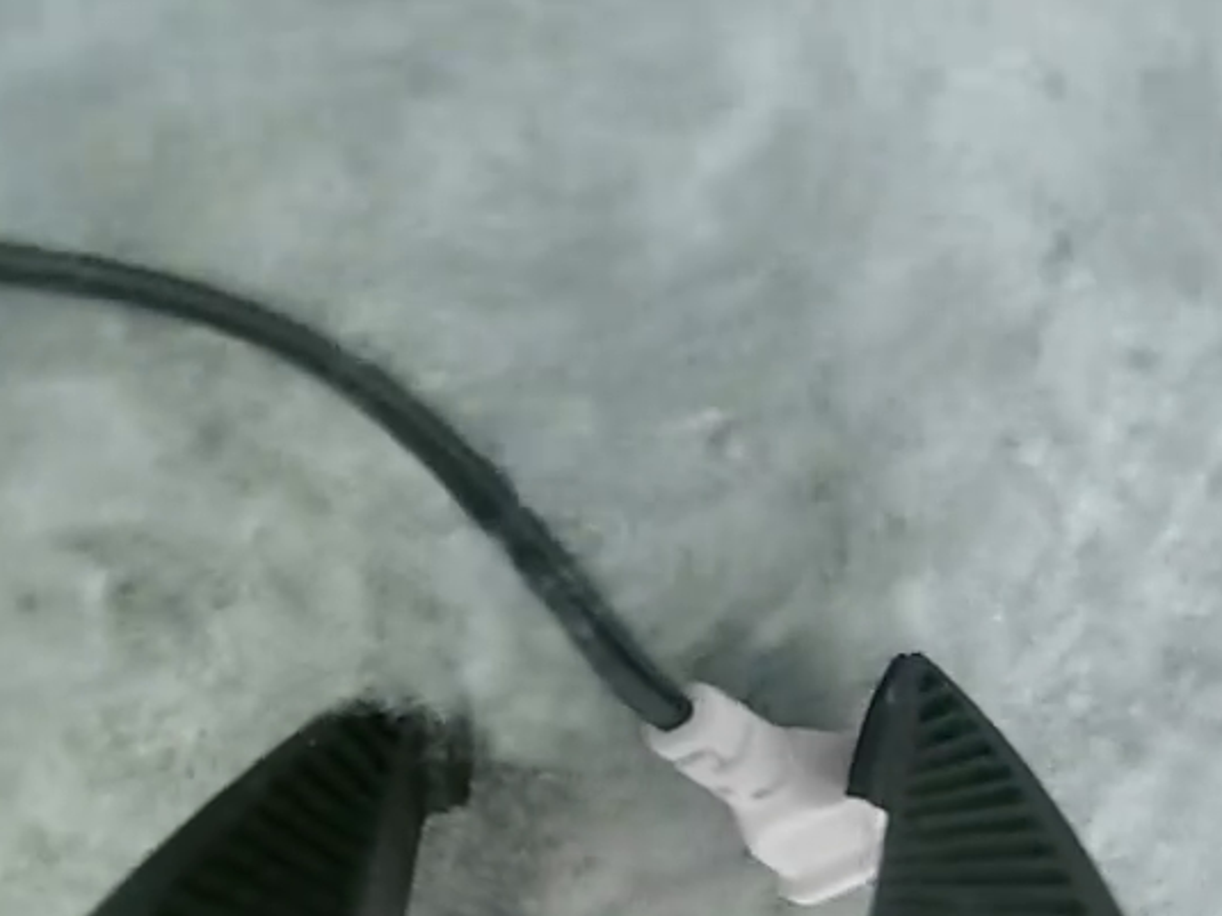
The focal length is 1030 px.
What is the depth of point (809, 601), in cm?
12.6
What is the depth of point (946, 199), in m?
0.106
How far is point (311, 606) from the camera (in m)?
0.108
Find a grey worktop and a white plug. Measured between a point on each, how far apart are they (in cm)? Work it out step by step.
Grey worktop: pixel (967, 304), depth ≈ 11.2 cm
White plug: pixel (775, 791), depth ≈ 12.3 cm
Offset in the image plane ≈ 5.9 cm
Depth offset = 12.3 - 11.2 = 1.1 cm
Distance = sqrt(offset in the image plane^2 + depth offset^2) = sqrt(5.9^2 + 1.1^2) = 6.0 cm
